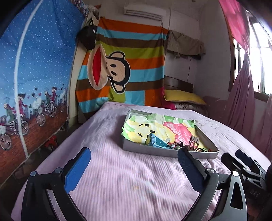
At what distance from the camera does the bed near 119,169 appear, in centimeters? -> 19.3
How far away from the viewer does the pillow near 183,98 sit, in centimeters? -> 127.8
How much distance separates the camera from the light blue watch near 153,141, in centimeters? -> 26.4
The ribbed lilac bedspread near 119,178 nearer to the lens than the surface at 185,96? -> Yes
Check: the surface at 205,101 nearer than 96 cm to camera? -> No
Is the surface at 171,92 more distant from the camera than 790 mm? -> Yes
